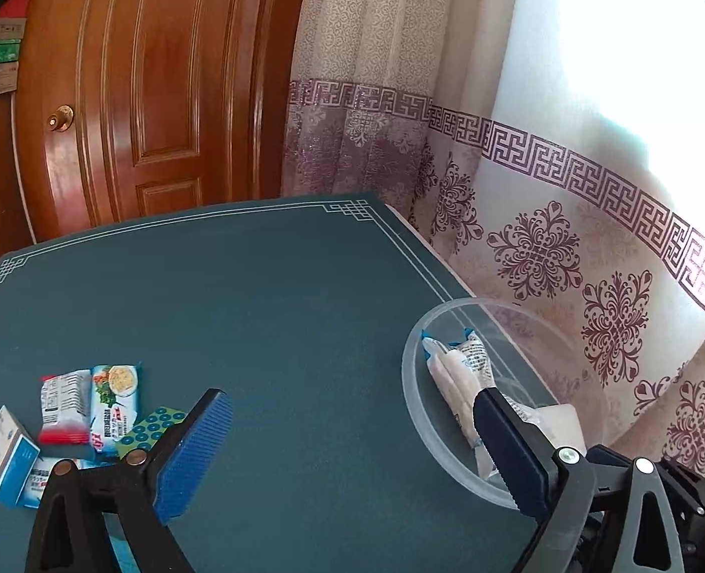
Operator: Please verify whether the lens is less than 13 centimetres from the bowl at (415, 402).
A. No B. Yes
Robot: A
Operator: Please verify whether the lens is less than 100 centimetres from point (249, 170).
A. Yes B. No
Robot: A
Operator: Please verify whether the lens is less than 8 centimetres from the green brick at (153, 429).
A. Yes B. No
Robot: B
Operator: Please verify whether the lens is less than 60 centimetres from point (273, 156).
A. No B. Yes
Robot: A
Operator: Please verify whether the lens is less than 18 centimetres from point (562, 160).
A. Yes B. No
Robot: B
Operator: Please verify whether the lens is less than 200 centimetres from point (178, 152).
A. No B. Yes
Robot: B
